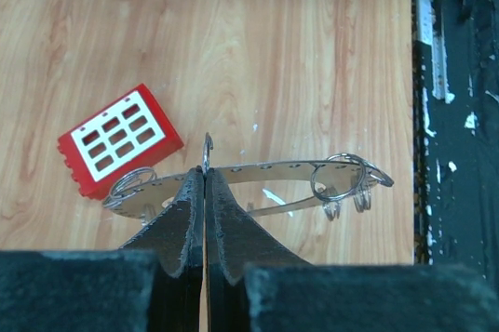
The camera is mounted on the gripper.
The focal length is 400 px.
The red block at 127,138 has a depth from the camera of 35.7 centimetres.
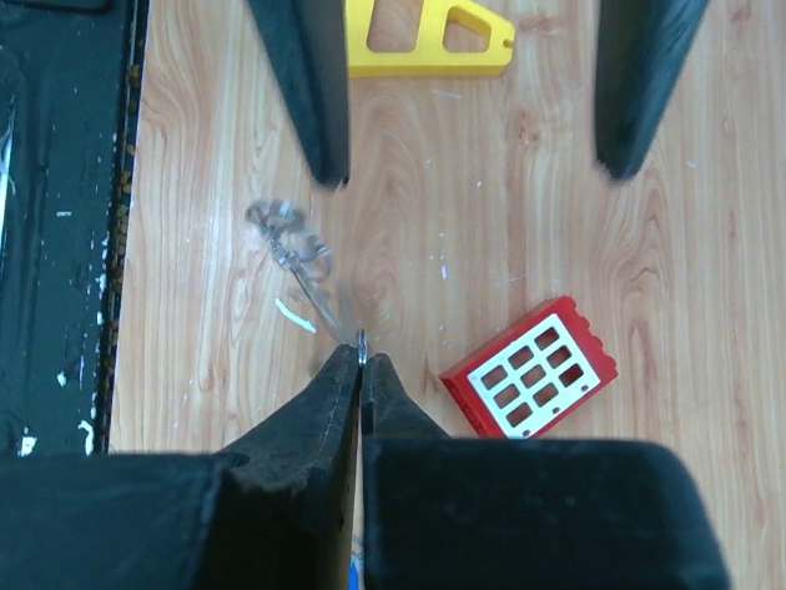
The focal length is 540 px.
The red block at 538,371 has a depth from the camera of 34.2 centimetres.
